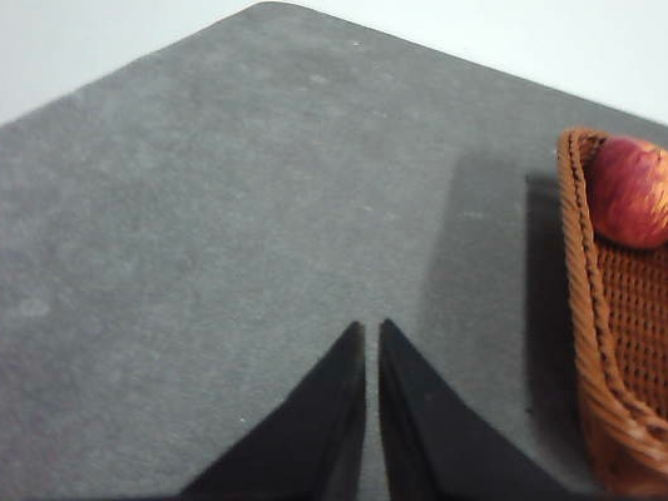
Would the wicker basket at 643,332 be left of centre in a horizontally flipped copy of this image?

yes

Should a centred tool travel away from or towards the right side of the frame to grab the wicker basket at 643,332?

towards

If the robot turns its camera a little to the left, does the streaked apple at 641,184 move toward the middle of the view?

no

